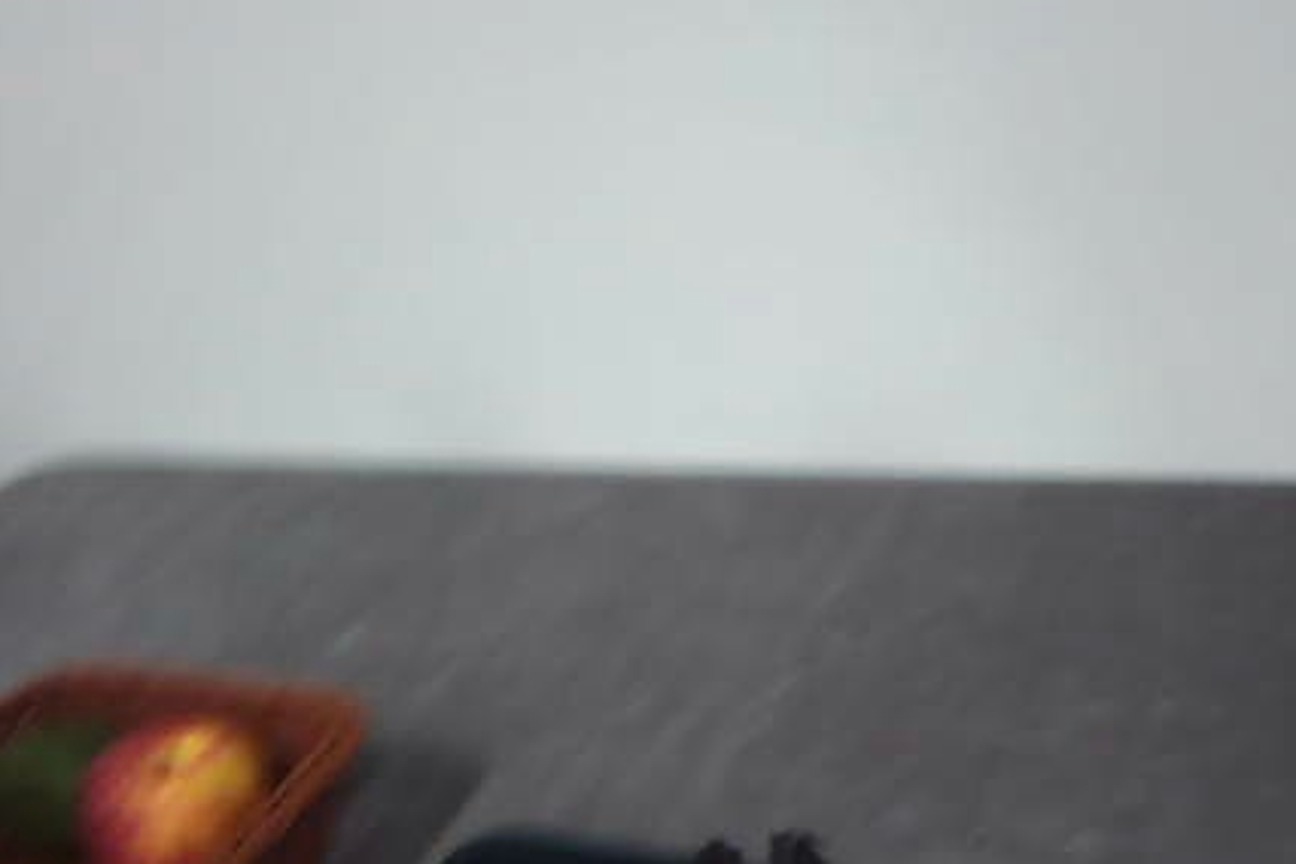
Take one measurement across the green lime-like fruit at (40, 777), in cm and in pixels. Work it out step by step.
True size ≈ 5.2 cm
Edge pixels: (18, 842), (60, 722)
Size in pixels = √((60 − 18)² + (842 − 722)²) = 127 px
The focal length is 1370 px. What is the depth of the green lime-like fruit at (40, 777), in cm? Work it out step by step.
Depth = focal length × true size ÷ size in pixels = 1370 × 5.2 ÷ 127 = 56.1 cm
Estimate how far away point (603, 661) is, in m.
0.675
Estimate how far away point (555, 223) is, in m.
0.784
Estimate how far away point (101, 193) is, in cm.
89.9
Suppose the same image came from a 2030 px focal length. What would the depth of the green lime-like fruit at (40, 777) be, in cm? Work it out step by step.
Depth = focal length × true size ÷ size in pixels = 2030 × 5.2 ÷ 127 = 83.1 cm
